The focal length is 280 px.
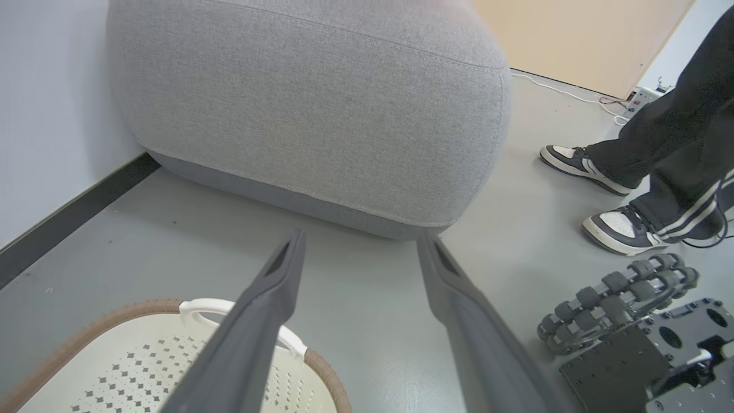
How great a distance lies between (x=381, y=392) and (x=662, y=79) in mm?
2153

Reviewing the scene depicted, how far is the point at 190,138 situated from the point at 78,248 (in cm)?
23.5

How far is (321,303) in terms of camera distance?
398 mm

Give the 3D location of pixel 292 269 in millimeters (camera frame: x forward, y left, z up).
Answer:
(81, 22, -20)

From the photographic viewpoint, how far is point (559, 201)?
2.383ft

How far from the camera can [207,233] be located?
45.0 centimetres

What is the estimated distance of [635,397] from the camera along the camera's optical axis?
26.3cm

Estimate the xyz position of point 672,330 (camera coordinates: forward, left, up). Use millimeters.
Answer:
(263, -306, -132)

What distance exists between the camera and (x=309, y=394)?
20.3cm

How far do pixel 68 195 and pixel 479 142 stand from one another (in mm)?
577

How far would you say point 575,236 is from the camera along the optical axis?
623mm

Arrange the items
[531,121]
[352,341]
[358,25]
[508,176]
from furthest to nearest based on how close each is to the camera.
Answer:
[531,121]
[508,176]
[352,341]
[358,25]

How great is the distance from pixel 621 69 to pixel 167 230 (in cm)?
227.1

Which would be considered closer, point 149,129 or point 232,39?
point 232,39

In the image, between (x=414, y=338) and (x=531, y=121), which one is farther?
(x=531, y=121)

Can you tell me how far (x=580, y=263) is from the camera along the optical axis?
56.3 centimetres

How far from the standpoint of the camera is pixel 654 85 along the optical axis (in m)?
1.523

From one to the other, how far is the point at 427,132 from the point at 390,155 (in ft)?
0.161

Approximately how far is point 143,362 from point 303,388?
144 mm

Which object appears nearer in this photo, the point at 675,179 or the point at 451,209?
the point at 451,209

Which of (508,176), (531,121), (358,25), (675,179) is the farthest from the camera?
(531,121)

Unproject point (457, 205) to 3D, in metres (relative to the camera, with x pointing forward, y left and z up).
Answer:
(0.373, -0.119, -0.008)

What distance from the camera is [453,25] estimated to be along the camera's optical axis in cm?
30.7
